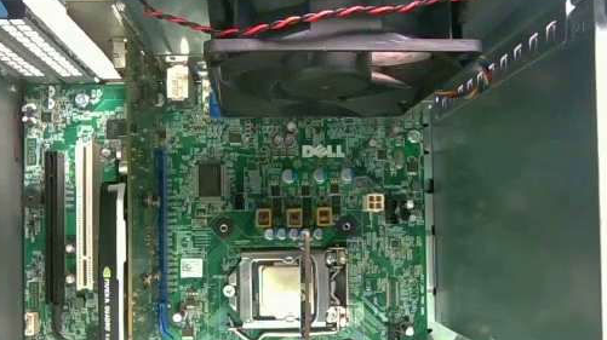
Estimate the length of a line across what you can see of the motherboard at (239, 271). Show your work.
Real span ≈ 24.3 cm
Opposite edges: (25, 267), (424, 275)
Span in pixels = √((424 - 25)² + (275 - 267)²) = 399 px
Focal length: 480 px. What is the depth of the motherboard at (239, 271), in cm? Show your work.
Depth = focal length × real span / span in pixels = 480 × 24.3 / 399 = 29.2 cm
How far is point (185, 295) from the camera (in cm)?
29.2
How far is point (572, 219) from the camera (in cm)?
17.3
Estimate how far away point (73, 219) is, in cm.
28.6
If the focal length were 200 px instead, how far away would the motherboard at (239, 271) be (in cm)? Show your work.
Depth = focal length × real span / span in pixels = 200 × 24.3 / 399 = 12.2 cm
